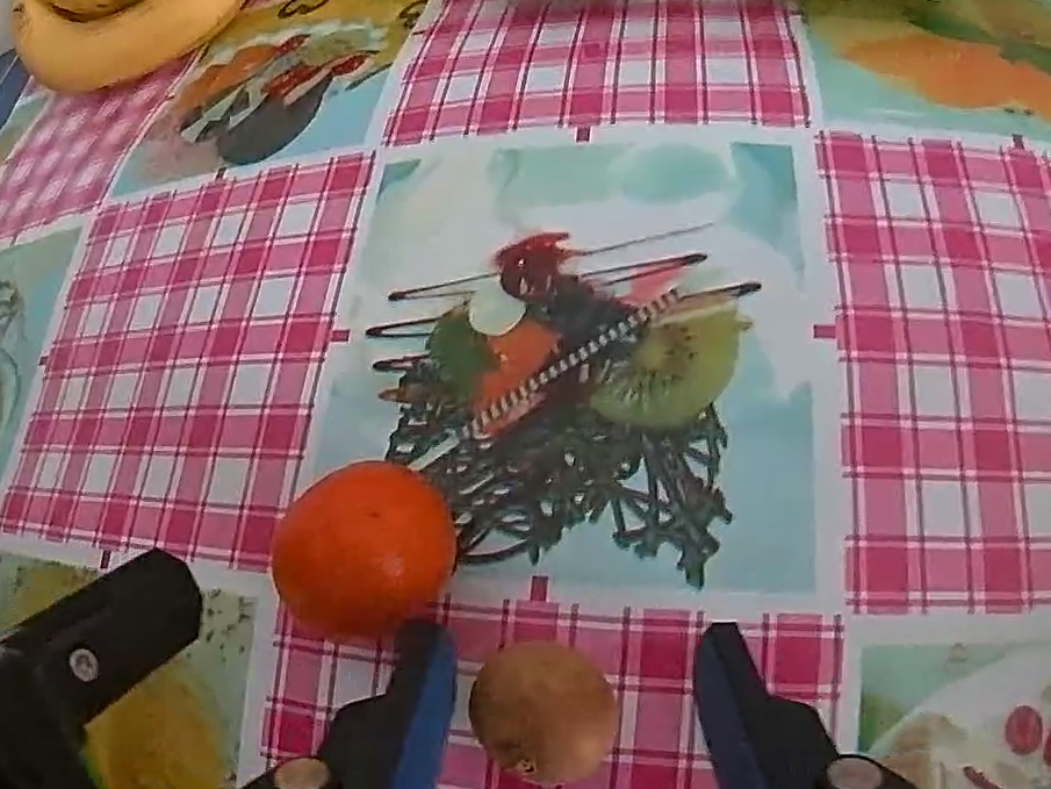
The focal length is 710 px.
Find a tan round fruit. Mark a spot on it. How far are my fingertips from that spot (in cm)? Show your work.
Where the fingertips would meet: at (574, 655), depth ≈ 12.9 cm
Tan round fruit: at (542, 707), depth ≈ 11.4 cm
Ahead = object depth - fingertip depth = 11.4 - 12.9 = -1.5 cm
Right of the fingertips ≈ -0.5 cm
Down from the fingertips ≈ 0.5 cm
Distance = √(ahead² + right² + down²) = √((-1.5)² + (-0.5)² + 0.5²) = 1.7 cm
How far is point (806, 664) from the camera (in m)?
0.129
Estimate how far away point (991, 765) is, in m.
0.114
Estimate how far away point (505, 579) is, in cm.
14.5
